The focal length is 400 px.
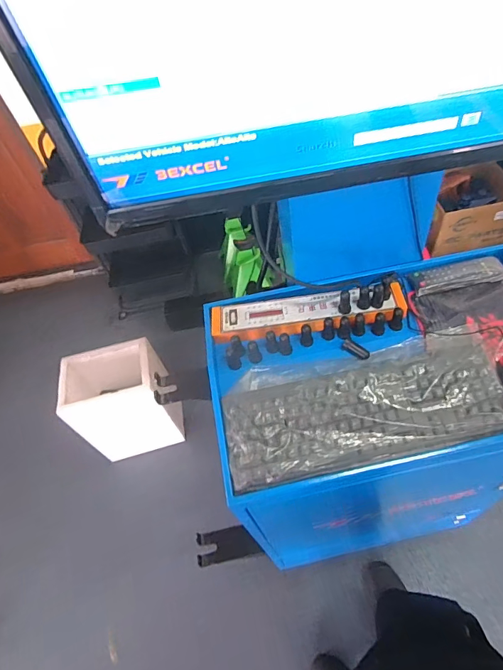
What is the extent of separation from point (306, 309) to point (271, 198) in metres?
0.202

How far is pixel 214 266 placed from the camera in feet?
7.040

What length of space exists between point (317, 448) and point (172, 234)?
1.535m

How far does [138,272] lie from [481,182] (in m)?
1.811

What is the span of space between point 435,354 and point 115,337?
174.9 centimetres

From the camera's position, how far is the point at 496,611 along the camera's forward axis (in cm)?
121.7

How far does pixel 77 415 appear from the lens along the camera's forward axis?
138.0 centimetres

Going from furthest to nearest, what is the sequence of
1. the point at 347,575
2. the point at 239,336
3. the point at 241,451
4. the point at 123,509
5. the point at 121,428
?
the point at 123,509, the point at 121,428, the point at 347,575, the point at 239,336, the point at 241,451

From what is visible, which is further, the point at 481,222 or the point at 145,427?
the point at 481,222

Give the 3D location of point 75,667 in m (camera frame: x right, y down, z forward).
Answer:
(-0.555, 1.056, 1.443)

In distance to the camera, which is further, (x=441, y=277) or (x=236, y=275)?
(x=236, y=275)

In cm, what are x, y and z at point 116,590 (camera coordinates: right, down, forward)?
(-47.2, 89.9, 156.6)

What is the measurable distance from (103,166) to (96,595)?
160.6cm

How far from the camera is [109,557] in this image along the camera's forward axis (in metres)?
1.607

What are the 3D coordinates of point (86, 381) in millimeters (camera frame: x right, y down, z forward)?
(-580, 154, 1501)

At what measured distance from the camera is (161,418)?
155.1 cm

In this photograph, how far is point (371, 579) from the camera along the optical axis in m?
1.285

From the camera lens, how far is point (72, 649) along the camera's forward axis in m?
1.465

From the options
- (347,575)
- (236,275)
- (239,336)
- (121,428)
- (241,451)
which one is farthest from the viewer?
(236,275)

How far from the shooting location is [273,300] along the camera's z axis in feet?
2.419

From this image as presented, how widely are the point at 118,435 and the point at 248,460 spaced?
1017 mm

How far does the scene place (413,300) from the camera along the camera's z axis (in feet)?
2.344

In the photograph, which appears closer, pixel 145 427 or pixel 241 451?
pixel 241 451
